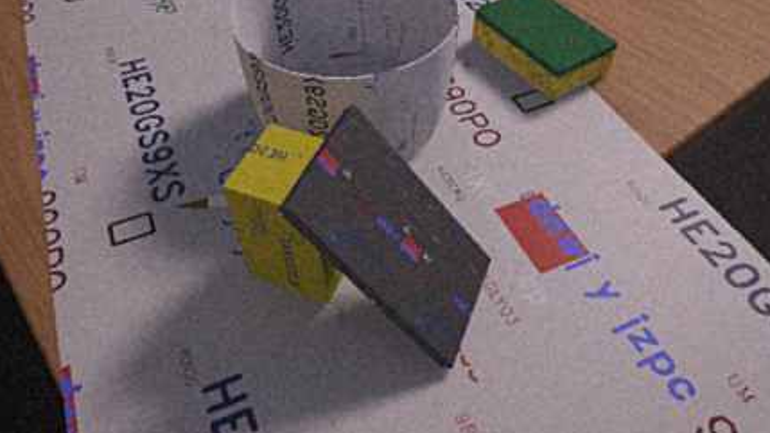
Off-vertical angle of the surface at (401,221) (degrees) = 42
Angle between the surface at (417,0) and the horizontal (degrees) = 88
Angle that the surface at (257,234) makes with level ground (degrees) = 90
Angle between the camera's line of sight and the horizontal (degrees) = 52
